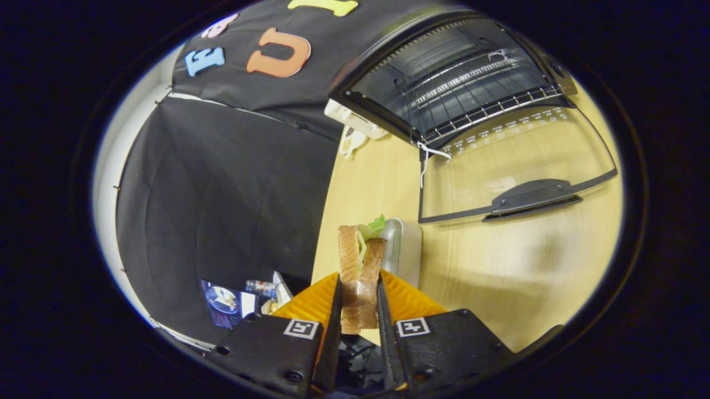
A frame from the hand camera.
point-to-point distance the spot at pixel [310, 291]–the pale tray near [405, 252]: 13 cm
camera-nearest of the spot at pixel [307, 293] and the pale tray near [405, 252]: The spot at pixel [307, 293]
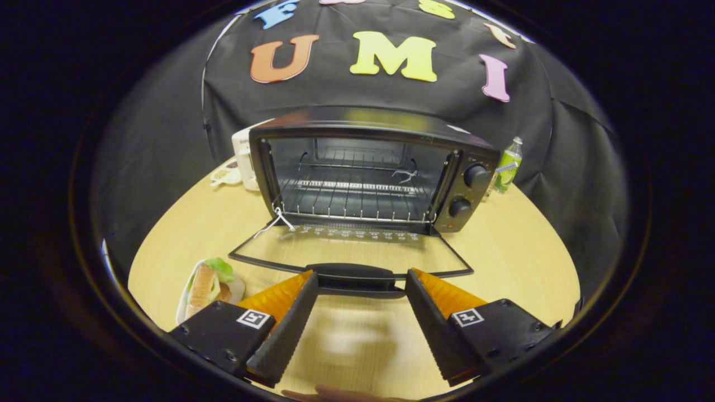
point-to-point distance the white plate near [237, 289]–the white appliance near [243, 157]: 28 cm
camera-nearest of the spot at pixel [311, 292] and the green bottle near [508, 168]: The spot at pixel [311, 292]
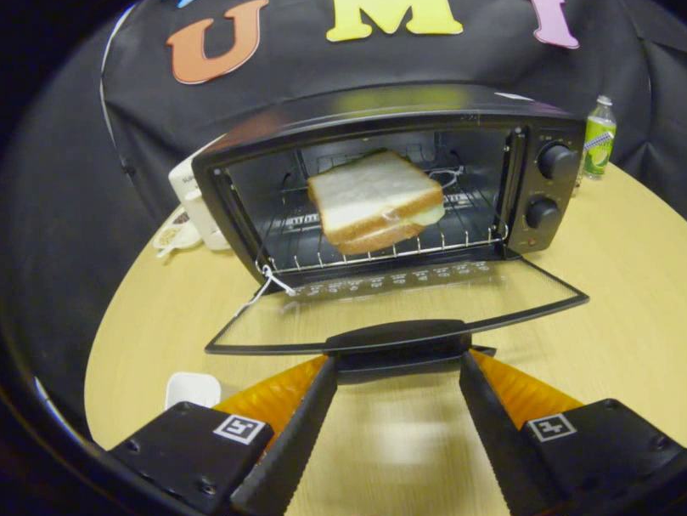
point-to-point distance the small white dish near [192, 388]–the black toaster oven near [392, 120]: 27 cm
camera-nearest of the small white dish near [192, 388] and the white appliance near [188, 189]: The small white dish
